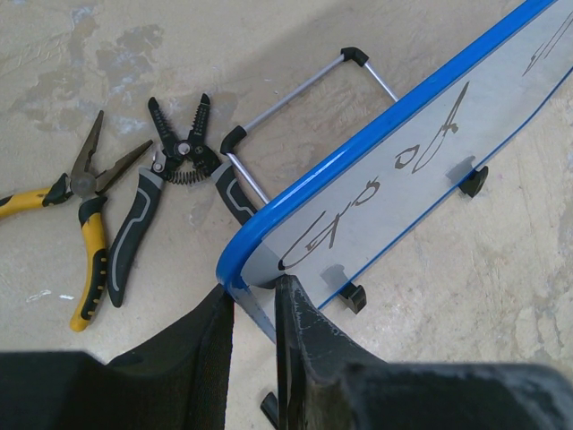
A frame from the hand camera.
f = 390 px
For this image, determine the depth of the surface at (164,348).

8.1 cm

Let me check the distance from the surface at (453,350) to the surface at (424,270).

7.3 cm

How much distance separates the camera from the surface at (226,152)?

31.0 cm

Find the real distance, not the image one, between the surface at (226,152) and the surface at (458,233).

21.5 cm

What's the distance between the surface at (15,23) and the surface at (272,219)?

32.8 cm

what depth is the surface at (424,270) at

33.3 cm

